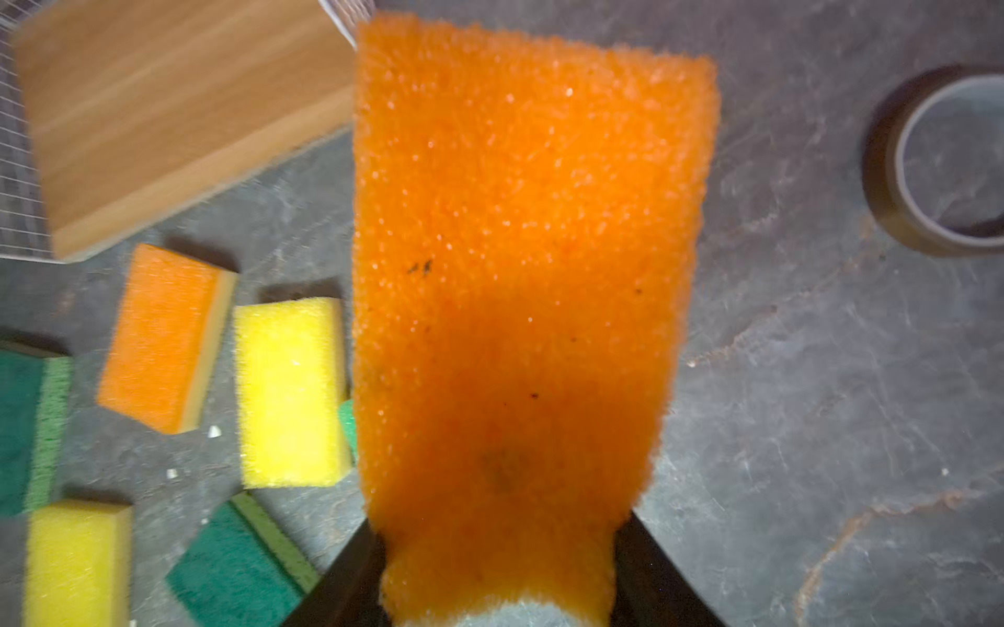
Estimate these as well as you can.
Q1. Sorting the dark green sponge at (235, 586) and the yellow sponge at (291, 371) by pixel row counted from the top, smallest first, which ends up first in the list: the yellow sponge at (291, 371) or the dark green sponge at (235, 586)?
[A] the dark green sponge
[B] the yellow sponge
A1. B

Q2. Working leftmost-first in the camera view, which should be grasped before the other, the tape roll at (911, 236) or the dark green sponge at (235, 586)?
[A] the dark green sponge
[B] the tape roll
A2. A

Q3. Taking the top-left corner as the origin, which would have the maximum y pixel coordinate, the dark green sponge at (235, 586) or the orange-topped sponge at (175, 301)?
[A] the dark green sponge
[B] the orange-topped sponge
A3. A

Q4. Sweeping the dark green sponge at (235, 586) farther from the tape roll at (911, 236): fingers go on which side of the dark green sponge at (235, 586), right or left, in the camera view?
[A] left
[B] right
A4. B

